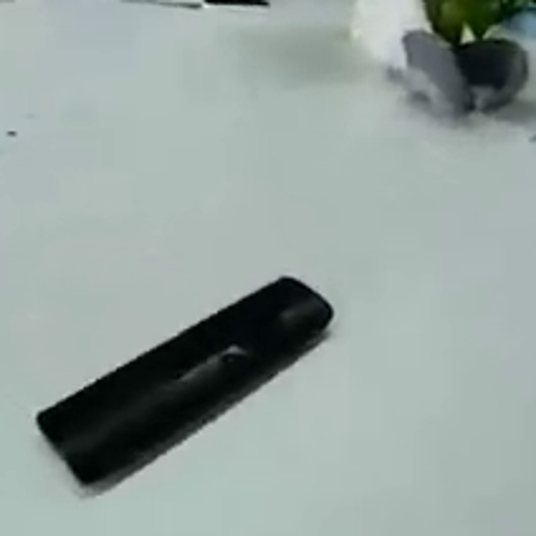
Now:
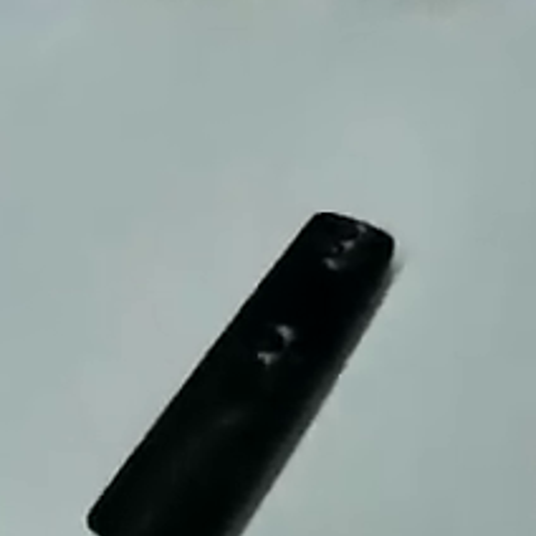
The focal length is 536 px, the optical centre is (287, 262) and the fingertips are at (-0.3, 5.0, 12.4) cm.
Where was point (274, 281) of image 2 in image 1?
[234, 311]
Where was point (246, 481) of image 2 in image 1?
[162, 433]
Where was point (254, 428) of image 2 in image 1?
[181, 401]
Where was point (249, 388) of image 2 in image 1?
[188, 373]
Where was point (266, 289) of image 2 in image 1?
[226, 314]
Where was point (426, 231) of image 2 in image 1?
[370, 317]
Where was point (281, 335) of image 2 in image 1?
[230, 351]
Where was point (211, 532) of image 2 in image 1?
[122, 456]
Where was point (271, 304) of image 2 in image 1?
[226, 326]
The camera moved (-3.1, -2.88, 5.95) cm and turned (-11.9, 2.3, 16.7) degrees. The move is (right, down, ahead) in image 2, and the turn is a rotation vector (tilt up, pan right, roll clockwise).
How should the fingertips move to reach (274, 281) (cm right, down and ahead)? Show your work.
In image 1: (234, 311)
Lens distortion: small
With the camera's turn undone = (234, 311) rotated by (11.9, -2.3, -16.7) degrees = (213, 217)
Parallax in y = 217 - 281 = -64 px
Pixels from centre = 217 - 262 = -45 px
Depth = (focal length × move down - pixels from centre × move ahead) / parallax = (536 × (-2.88) - (-45) × 5.95) / (-64) = (-1543.68 - (-267.75)) / (-64) = -1275.93 / (-64) = 19.9 cm
Right of the camera = (x - centre x) × depth / focal length = (274 - 287) × 19.9 / 536 = -0.5 cm
Down from the camera = (y - centre y) × depth / focal length = (281 - 262) × 19.9 / 536 = 0.7 cm
From the fingertips = (right, down, depth) - fingertips = (-0.5, 0.7, 19.9) - (-0.3, 5.0, 12.4) = (-0.2, -4.3, 7.5) cm
Would the fingertips close on that exact spot? no
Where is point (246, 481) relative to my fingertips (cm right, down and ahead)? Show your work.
In image 1: (162, 433)
Lens distortion: large, but it mostly cancels out here
With the camera's turn undone = (162, 433) rotated by (11.9, -2.3, -16.7) degrees = (183, 349)
Parallax in y = 349 - 481 = -132 px
Pixels from centre = 349 - 262 = 87 px
Depth = (focal length × move down - pixels from centre × move ahead) / parallax = (536 × (-2.88) - 87 × 5.95) / (-132) = (-1543.68 - 517.65) / (-132) = -2061.33 / (-132) = 15.6 cm
Right of the camera ≈ -1.3 cm
Down from the camera ≈ 6.8 cm
From the fingertips = (right, down, depth) - fingertips = (-1.3, 6.8, 15.6) - (-0.3, 5.0, 12.4) = (-1.0, 1.8, 3.2) cm
Would the fingertips close on that exact spot? no
